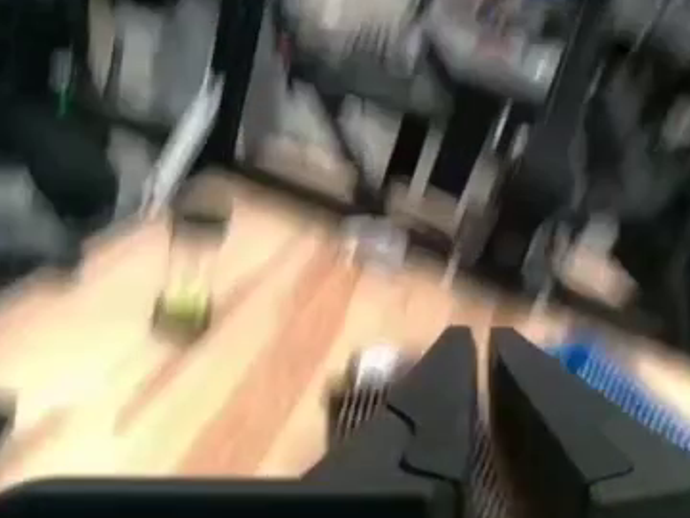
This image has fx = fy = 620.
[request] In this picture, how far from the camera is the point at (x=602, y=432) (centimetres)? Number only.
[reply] 6.5
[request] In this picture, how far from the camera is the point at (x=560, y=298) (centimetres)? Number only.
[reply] 70.4
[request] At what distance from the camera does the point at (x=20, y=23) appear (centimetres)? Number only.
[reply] 76.3
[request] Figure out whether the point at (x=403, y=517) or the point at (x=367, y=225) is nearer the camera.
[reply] point at (x=403, y=517)
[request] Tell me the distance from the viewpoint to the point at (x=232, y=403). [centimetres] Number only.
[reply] 46.5
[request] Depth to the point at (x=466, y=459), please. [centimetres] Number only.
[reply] 6.5
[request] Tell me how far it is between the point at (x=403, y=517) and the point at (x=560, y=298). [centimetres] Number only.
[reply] 71.4
